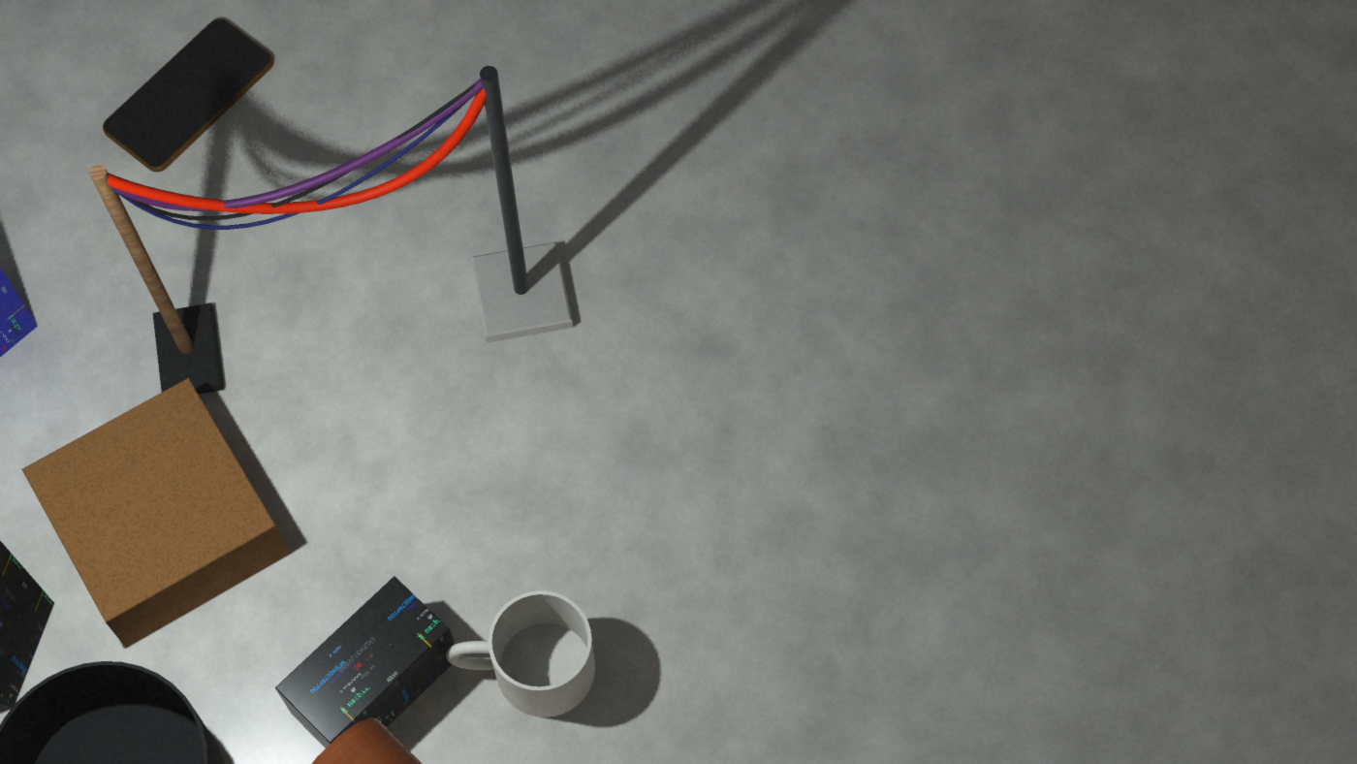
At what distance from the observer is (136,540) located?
5.684 ft

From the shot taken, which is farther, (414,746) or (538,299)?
(538,299)

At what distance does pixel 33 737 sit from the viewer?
1.706m

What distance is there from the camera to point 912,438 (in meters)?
1.846

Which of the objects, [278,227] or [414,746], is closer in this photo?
[414,746]

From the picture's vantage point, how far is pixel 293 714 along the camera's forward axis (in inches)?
68.15

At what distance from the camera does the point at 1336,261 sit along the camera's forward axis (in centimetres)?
191.5

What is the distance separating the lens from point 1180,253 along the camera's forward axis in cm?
191.8

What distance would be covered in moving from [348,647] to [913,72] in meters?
0.756

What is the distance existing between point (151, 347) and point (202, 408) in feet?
0.434

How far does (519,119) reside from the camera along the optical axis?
1973 mm

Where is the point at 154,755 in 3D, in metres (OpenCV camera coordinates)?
(-0.424, 0.302, 1.730)

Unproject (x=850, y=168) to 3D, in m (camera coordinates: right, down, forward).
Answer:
(0.157, -0.195, 1.953)

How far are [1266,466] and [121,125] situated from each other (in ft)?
3.502

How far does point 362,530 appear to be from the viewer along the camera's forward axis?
1812 millimetres

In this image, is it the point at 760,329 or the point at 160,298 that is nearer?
the point at 160,298

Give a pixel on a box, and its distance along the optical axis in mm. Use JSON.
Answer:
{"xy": [155, 513], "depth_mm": 1742}

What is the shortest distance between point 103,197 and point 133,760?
46.2 cm
